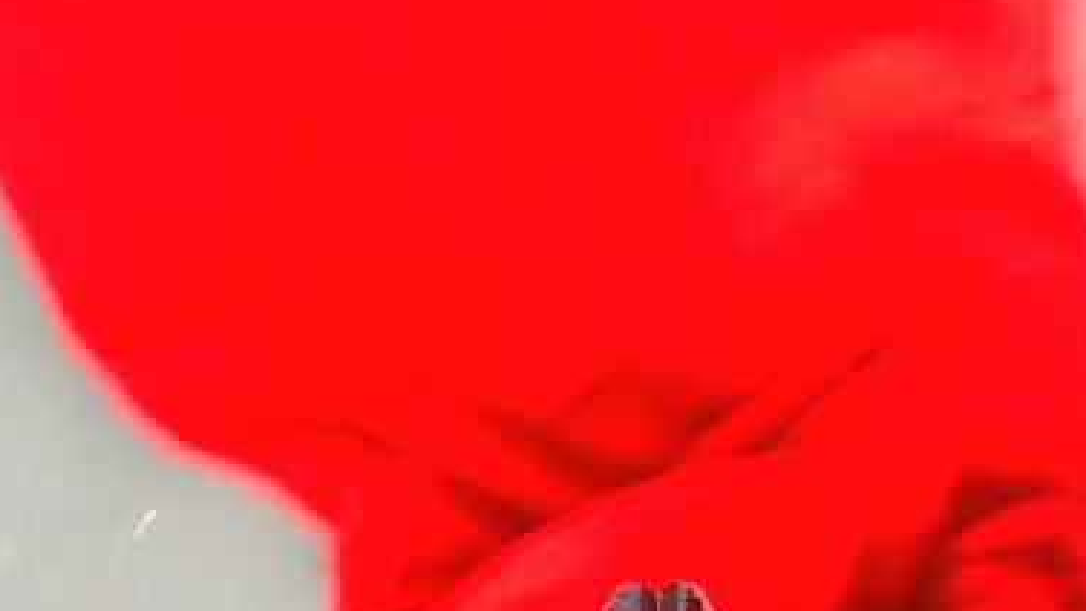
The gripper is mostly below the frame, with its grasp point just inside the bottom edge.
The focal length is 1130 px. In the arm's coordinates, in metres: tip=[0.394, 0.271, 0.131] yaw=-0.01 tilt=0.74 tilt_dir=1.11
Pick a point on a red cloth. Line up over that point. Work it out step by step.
Red cloth: at (560, 154)
Where the gripper would land: (497, 455)
Gap right in the image ≈ 0.013 m
Gap up in the image ≈ 0.060 m
Image right, in the arm's axes = (cos(yaw), sin(yaw)) = (cos(-0.01), sin(-0.01)) = (1.000, -0.010)
Image up, in the arm's axes = (-sin(yaw), cos(yaw)) = (0.010, 1.000)
Move = gap right · image right + gap up · image up = 0.013 · (1.000, -0.010) + 0.060 · (0.010, 1.000) = (0.014, 0.060) m
Target = tip + move = (0.394, 0.271) + (0.014, 0.060) = (0.408, 0.331) m
Length of the move = √(0.014² + 0.060²) = 0.062 m
Already lined up (within 0.02 m)? 0.062 ≥ 0.02, so no
